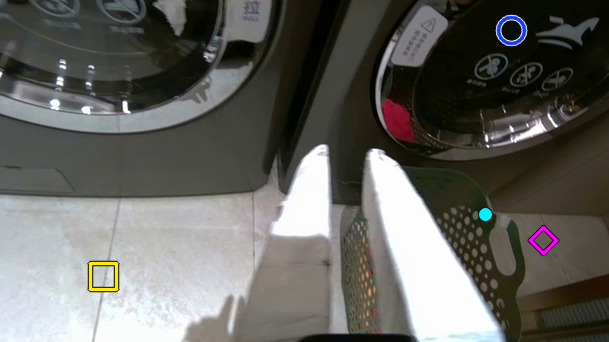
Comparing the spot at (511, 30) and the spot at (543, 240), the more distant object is the spot at (543, 240).
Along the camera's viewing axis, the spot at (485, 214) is 75 centimetres out.
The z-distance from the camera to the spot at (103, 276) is 79 centimetres.
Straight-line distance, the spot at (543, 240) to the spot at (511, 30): 91 centimetres.
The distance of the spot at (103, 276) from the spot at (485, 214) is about 86 centimetres.
